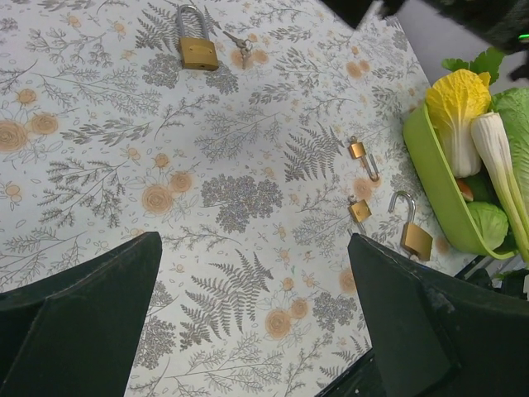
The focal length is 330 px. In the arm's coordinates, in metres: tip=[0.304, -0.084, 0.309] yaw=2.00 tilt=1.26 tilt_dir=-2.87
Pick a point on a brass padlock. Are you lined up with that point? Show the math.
Brass padlock: pixel (199, 54)
Going straight down, the gripper lands at: (151, 287)
Gap right in the image ≈ 0.026 m
Gap up in the image ≈ 0.345 m
Image right, in the arm's axes = (cos(yaw), sin(yaw)) = (cos(2.00), sin(2.00)) = (-0.416, 0.909)
Image up, in the arm's axes = (-sin(yaw), cos(yaw)) = (-0.909, -0.416)
Move = gap right * image right + gap up * image up = 0.026 * (-0.416, 0.909) + 0.345 * (-0.909, -0.416) = (-0.324, -0.120) m
Target = tip + move = (0.304, -0.084) + (-0.324, -0.120) = (-0.020, -0.204) m
Length of the move = sqrt((-0.324)^2 + (-0.120)^2) = 0.346 m
Lined up (within 0.02 m)? 0.346 >= 0.02, so no
